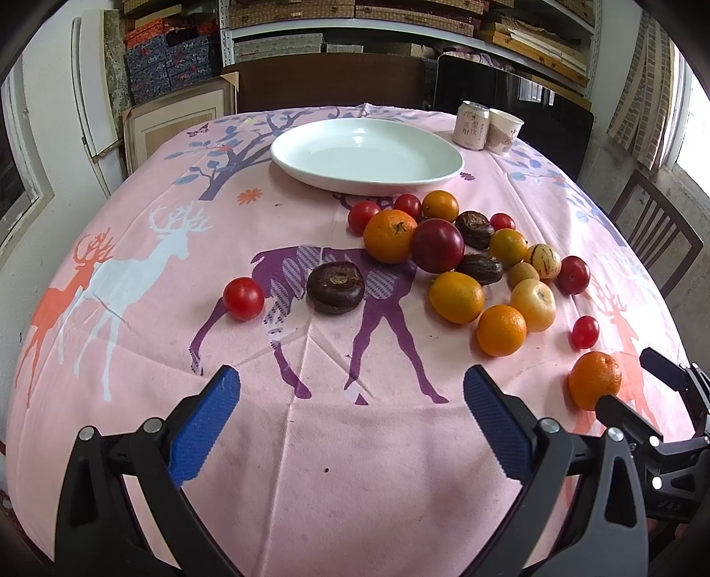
| width across the dark passion fruit (cm) | 4.0 |
| viewer distance to the white oval plate (cm) | 35.7 |
| which farther the lone tomato or the pink deer-print tablecloth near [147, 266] | pink deer-print tablecloth |
